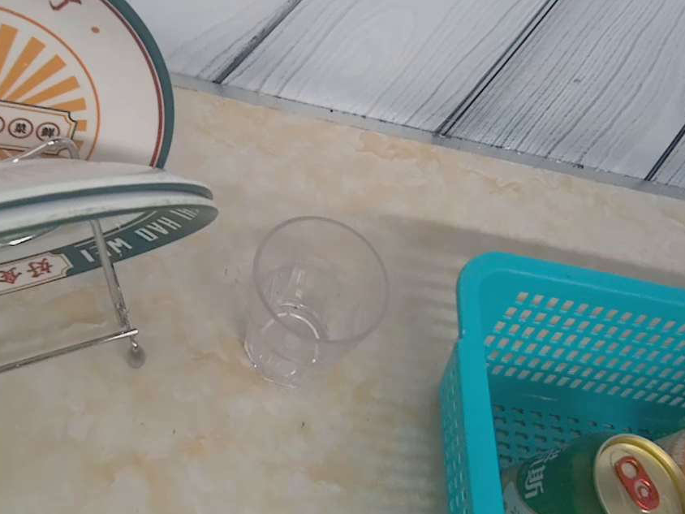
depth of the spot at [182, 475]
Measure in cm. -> Roughly 31.8 centimeters
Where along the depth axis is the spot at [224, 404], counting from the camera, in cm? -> Roughly 35.0 centimeters
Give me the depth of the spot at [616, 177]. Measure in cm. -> Roughly 62.3 centimeters
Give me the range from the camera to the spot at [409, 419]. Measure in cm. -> Roughly 39.1 centimeters
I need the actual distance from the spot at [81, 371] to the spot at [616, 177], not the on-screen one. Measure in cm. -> Roughly 55.2 centimeters
